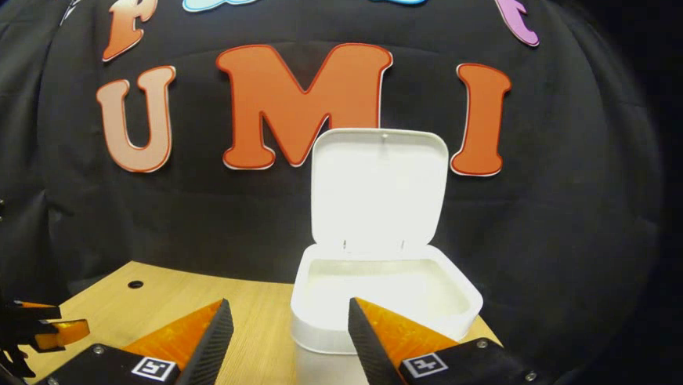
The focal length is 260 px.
<question>What's the depth to the surface at <472, 118>?
(a) 1102 mm
(b) 521 mm</question>
<answer>(b)</answer>
<question>From the camera, how far is the surface at <319, 86>?
(a) 467 mm
(b) 232 mm</question>
<answer>(a)</answer>
<question>How far is the surface at <400, 54> from where the picture was taken?
(a) 306 mm
(b) 461 mm</question>
<answer>(b)</answer>
<question>Give me the range from the camera to the surface at <149, 310>.
(a) 121 mm
(b) 220 mm
(c) 402 mm</question>
<answer>(c)</answer>
